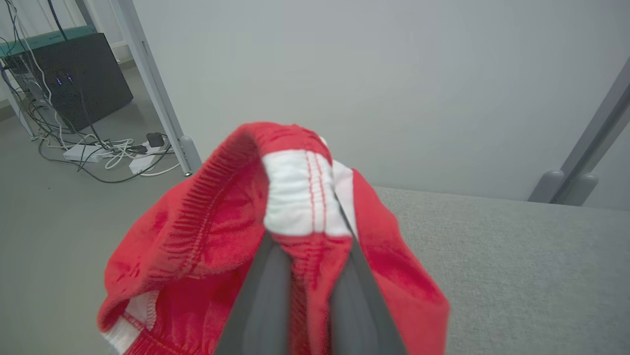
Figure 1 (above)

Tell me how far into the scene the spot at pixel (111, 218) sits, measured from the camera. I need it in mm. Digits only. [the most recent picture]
856
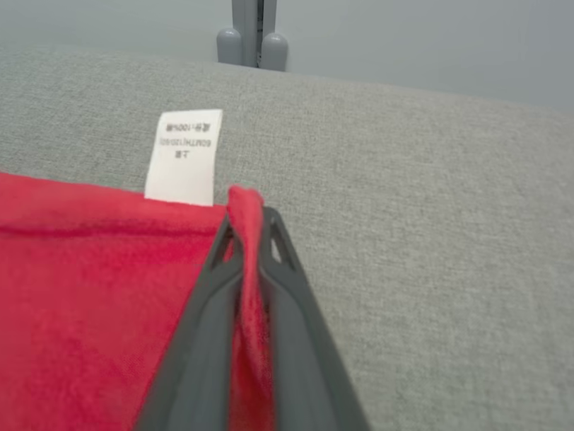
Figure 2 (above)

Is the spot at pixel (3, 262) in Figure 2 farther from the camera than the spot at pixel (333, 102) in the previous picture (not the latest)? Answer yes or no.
No
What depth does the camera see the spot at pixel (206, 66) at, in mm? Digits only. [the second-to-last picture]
587
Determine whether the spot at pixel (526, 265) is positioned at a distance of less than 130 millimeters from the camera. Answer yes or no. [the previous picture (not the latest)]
No
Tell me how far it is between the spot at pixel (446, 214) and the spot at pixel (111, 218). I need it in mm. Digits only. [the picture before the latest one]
1064
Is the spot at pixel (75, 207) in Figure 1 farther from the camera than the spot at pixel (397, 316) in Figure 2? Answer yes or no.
Yes
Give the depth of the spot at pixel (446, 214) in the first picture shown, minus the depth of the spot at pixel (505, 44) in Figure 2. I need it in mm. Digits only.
-170
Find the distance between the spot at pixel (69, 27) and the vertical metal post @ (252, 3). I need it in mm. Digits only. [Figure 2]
319
